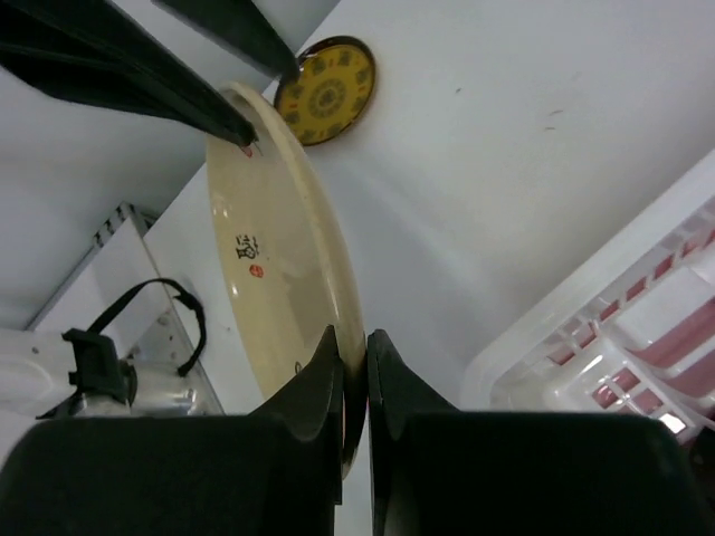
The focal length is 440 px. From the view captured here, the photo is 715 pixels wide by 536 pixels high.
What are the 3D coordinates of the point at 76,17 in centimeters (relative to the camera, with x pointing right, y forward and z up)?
(-8.2, 12.3, 7.2)

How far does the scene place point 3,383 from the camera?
1.175 ft

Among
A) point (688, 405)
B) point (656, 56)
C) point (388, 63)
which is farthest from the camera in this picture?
point (388, 63)

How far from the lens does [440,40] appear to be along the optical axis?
19.39 inches

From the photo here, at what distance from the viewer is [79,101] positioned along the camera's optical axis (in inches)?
6.05

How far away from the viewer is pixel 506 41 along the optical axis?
45.3 cm

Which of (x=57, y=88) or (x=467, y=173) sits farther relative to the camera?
(x=467, y=173)

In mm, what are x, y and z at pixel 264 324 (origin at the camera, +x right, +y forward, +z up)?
(-49, 213, -25)

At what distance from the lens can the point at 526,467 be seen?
0.104 feet

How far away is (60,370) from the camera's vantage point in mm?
399

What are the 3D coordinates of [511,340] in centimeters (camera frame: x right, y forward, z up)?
(8.0, 24.2, -3.7)

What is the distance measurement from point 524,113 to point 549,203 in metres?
0.099

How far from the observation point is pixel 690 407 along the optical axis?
28.9cm

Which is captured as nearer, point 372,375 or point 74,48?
point 372,375

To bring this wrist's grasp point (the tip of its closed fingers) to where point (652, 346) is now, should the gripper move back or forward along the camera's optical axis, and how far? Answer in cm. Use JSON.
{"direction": "forward", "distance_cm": 13.9}

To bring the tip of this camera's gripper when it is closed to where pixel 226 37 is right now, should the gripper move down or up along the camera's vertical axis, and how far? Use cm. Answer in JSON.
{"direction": "up", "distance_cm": 9.3}

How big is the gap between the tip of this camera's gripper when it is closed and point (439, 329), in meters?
0.279

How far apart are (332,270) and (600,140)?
1.190 ft

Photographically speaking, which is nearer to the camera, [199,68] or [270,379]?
[270,379]

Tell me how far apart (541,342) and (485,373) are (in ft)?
0.114

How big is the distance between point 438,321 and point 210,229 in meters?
0.353

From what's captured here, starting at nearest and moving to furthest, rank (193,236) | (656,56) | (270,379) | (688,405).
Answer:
(270,379), (688,405), (656,56), (193,236)

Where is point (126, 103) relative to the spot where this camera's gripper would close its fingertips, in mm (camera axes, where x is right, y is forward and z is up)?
(-79, 1, 80)

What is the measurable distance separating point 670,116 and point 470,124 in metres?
0.173

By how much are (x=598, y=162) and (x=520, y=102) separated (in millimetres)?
101

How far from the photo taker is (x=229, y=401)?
516 mm

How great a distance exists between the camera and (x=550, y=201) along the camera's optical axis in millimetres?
394
